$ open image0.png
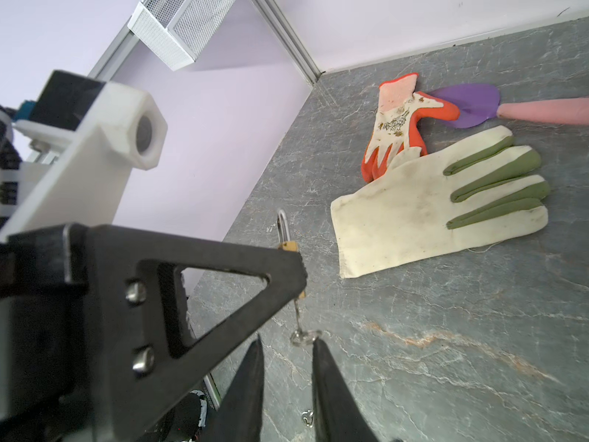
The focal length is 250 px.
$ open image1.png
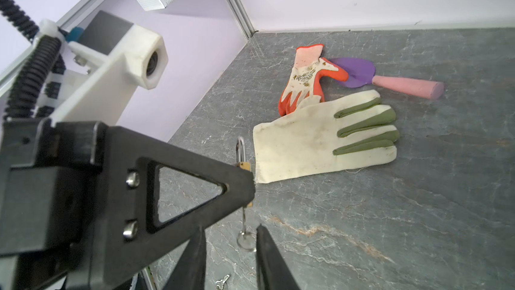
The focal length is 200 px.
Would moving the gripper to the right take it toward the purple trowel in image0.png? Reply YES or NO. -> YES
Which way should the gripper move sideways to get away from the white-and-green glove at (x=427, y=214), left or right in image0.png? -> left
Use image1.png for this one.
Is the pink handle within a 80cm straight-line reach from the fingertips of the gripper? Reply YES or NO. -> YES
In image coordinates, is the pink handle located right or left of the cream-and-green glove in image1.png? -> right
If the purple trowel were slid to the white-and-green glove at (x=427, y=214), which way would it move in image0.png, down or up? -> down
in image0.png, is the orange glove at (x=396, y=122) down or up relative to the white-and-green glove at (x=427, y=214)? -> up
